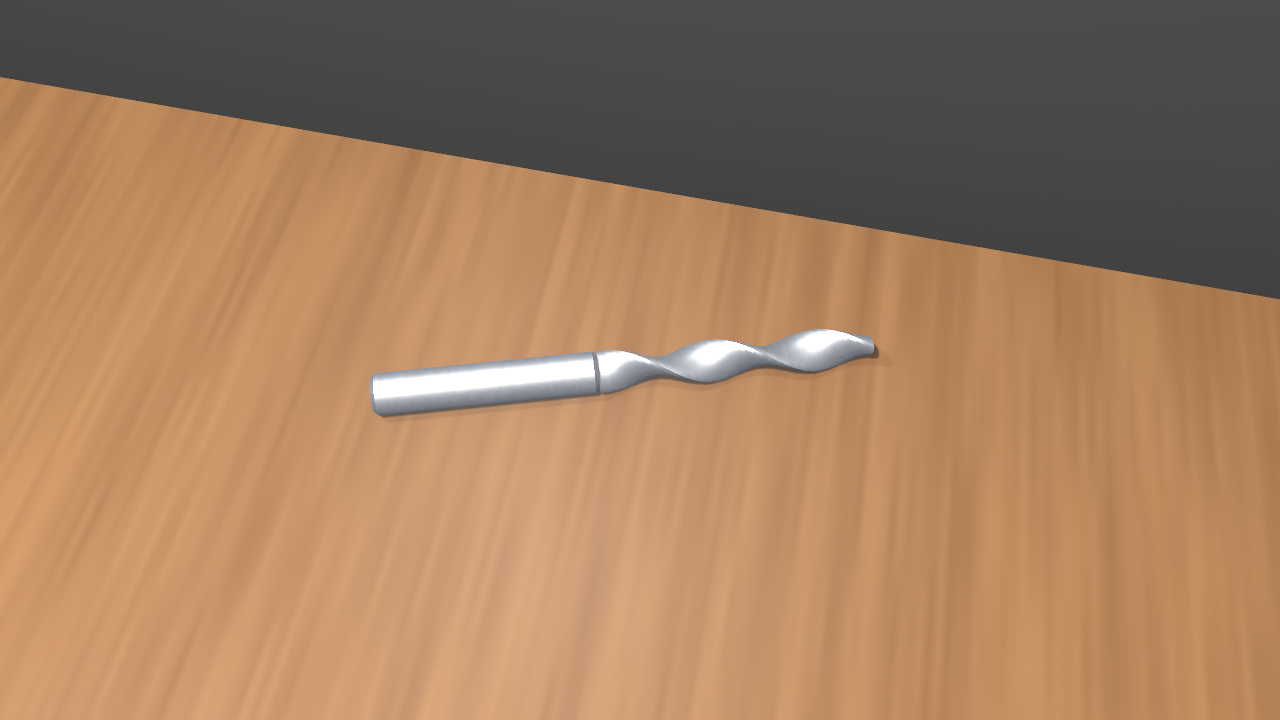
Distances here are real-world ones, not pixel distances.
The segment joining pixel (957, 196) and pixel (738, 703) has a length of 9.3 centimeters.
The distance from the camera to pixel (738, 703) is 19.1 centimeters.
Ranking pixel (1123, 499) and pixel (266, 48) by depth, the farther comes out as pixel (266, 48).
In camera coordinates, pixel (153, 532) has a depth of 20.9 centimeters.
